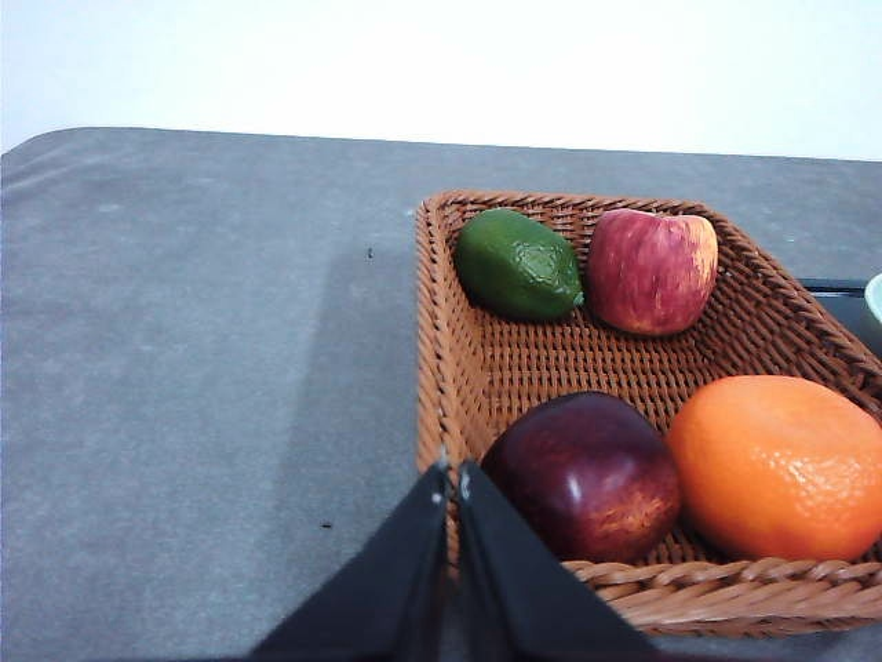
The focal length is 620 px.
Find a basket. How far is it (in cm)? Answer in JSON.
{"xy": [488, 366], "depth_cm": 33.6}
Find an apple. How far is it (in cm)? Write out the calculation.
Location: (651, 269)
Edge pixels: (586, 267), (715, 279)
Apparent size = sqrt((715 - 586)^2 + (279 - 267)^2) = 130 px
Actual size: about 6.8 cm
Depth = focal length * actual size / apparent size = 620 * 6.8 / 130 = 32.4 cm
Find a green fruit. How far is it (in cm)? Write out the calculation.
Location: (516, 265)
Edge pixels: (458, 239), (584, 299)
Apparent size = sqrt((584 - 458)^2 + (299 - 239)^2) = 140 px
Actual size: about 8.1 cm
Depth = focal length * actual size / apparent size = 620 * 8.1 / 140 = 35.9 cm
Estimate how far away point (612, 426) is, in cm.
21.0
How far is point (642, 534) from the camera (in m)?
0.200
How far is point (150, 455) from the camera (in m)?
0.282
